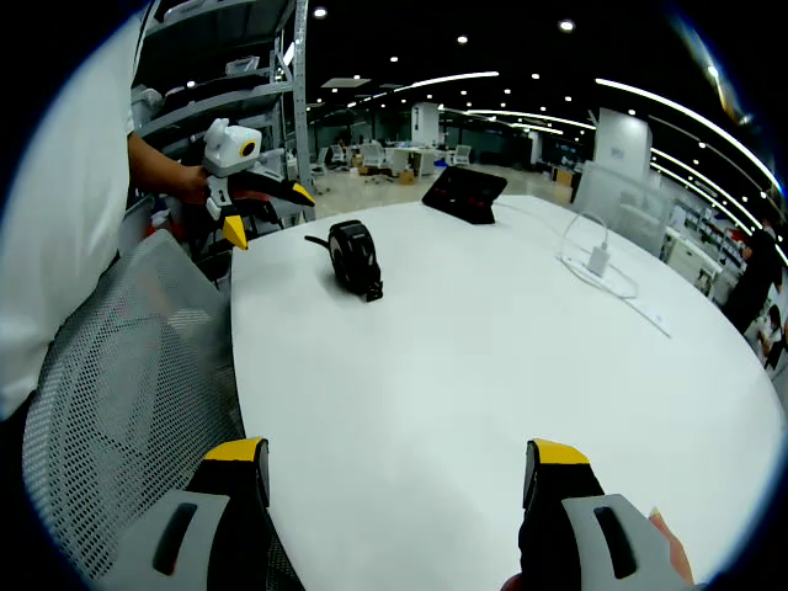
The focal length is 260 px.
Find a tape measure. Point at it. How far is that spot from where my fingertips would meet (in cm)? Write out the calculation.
Where the fingertips would meet: at (404, 433), depth ≈ 12.5 cm
Tape measure: at (356, 259), depth ≈ 31.5 cm
Ahead = object depth − fingertip depth = 31.5 − 12.5 = 19.0 cm
Right of the fingertips ≈ -5.4 cm
Down from the fingertips ≈ -13.0 cm
Distance = √(ahead² + right² + down²) = √(19.0² + (-5.4)² + (-13.0)²) = 23.6 cm
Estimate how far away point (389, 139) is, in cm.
503.6
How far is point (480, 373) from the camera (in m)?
0.24
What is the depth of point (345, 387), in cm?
22.7
